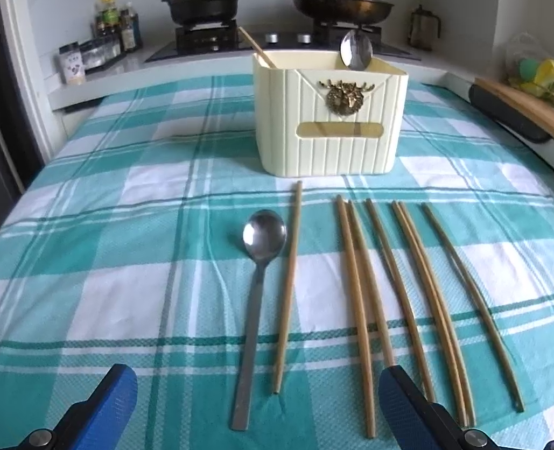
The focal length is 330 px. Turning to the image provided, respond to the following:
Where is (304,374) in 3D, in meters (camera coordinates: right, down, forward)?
(0.018, 0.093, 0.193)

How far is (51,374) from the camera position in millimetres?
181

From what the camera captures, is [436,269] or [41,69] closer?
[436,269]

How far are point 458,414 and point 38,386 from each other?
11.43 inches

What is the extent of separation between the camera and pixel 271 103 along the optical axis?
1.064 feet

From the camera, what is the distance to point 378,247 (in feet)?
0.940

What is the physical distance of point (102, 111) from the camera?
62.7 cm

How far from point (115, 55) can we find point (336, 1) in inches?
27.04

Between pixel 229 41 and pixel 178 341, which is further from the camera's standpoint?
pixel 229 41

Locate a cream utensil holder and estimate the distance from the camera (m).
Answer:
[331, 119], 0.335 m

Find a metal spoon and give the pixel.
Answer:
(256,299)

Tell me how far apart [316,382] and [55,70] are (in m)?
0.961

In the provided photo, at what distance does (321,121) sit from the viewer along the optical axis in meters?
0.339

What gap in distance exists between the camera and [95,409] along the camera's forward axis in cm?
7.2

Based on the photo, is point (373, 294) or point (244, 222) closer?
point (373, 294)

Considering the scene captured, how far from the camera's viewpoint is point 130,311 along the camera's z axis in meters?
0.229

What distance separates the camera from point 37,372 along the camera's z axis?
0.180 metres

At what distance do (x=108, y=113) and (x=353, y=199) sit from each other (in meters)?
0.542

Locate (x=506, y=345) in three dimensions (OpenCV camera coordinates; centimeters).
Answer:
(18.4, 8.5, 20.4)
